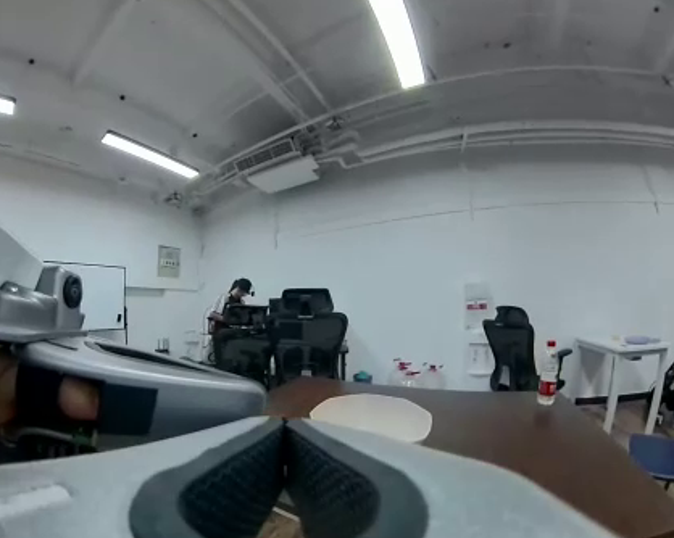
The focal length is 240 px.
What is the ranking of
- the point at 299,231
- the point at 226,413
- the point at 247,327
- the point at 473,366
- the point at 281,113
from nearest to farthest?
the point at 226,413, the point at 247,327, the point at 473,366, the point at 281,113, the point at 299,231

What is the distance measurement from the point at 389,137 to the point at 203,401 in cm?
343.8

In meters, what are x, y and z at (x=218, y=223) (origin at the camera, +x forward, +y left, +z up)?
(4.447, 2.298, 0.964)

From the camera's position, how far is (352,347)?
3.067 meters

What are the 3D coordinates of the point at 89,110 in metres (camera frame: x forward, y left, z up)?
(1.775, 2.807, 2.100)

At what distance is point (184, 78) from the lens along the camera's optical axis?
2.021 meters

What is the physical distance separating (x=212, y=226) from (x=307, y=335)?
3985 millimetres

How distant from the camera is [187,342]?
12.493ft

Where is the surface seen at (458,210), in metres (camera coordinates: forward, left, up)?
(2.959, -1.491, 0.723)

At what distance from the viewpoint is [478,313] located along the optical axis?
263.0cm

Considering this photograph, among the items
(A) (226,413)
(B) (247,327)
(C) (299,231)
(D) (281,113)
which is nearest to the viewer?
(A) (226,413)

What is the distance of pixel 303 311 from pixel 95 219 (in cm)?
359.5

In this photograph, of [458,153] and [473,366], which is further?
[458,153]

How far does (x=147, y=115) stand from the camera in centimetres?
227.2

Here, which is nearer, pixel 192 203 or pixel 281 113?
pixel 281 113

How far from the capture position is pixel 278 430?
8.8 centimetres

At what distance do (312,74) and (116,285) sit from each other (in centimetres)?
371.6

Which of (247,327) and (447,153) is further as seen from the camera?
(447,153)

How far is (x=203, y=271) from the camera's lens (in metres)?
4.361

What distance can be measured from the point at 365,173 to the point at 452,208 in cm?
128.1

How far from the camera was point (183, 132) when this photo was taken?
2.781m

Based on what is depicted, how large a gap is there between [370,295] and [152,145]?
377.2cm

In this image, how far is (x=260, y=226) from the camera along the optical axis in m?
4.020
